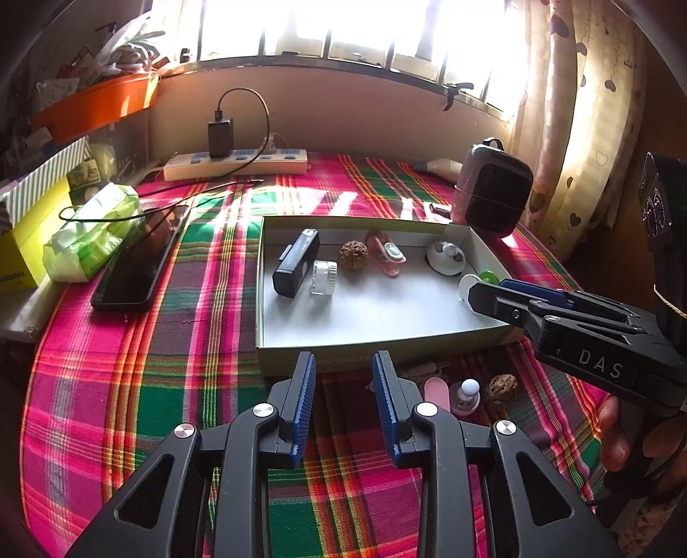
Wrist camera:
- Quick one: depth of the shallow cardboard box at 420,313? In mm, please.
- 226 millimeters
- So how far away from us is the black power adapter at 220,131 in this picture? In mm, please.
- 339 millimeters
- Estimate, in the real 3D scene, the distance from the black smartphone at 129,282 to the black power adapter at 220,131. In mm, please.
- 295 millimeters
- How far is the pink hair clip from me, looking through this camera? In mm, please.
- 243 millimeters
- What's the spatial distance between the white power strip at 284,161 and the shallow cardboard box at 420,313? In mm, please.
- 322 millimeters
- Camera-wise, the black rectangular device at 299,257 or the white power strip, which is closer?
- the black rectangular device
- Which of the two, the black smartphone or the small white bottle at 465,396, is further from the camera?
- the black smartphone
